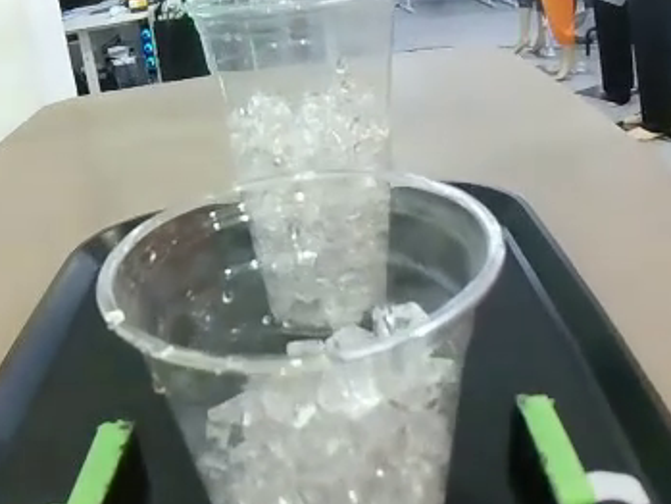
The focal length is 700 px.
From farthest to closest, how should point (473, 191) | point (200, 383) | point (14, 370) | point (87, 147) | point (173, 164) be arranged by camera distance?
point (87, 147) > point (173, 164) > point (473, 191) > point (14, 370) > point (200, 383)

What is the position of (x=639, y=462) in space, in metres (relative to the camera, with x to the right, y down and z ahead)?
(0.100, 0.069, 0.208)

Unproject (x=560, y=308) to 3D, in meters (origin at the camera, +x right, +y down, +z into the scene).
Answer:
(0.097, 0.025, 0.292)

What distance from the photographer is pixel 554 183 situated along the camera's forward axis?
41.9 centimetres

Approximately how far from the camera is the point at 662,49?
115.73 inches

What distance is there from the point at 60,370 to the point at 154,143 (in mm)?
335

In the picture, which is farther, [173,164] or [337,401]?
[173,164]

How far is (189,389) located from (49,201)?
1.369ft

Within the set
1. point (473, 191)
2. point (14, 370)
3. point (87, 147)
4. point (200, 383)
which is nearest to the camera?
point (200, 383)

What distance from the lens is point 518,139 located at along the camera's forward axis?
1.646 feet

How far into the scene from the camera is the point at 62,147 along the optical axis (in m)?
0.627

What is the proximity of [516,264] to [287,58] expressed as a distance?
15.6 centimetres

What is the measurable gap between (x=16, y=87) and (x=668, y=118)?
2826 millimetres

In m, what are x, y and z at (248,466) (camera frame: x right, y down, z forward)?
(-0.018, 0.047, 0.147)

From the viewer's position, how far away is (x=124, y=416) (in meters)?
0.261

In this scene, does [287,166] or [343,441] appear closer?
[343,441]

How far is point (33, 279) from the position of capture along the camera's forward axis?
38.1cm

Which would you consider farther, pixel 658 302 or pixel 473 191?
pixel 473 191

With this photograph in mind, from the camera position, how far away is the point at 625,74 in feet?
11.135

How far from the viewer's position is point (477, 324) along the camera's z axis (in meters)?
0.294

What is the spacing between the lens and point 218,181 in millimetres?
484

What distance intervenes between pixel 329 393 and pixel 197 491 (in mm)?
110

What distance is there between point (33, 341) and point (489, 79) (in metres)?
0.501
